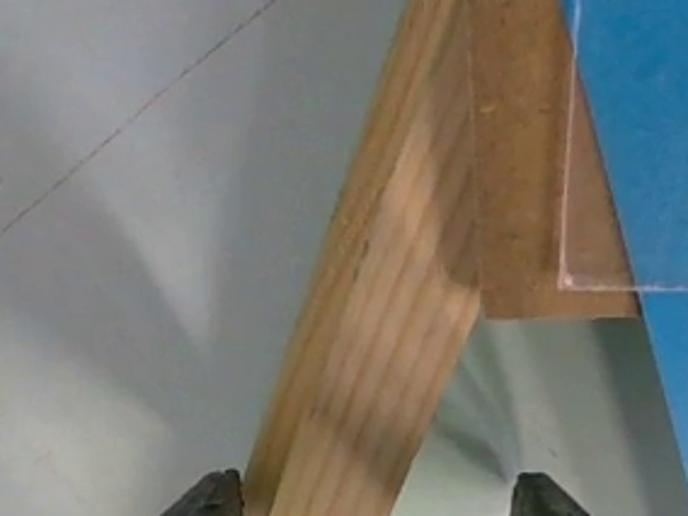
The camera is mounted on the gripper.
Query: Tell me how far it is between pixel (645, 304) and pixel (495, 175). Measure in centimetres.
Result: 2
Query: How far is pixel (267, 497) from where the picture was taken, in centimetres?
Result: 15
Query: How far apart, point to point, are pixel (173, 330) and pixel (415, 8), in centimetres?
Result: 6
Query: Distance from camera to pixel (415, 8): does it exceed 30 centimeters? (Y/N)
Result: N
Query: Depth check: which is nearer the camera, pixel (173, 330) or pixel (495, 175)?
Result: pixel (495, 175)
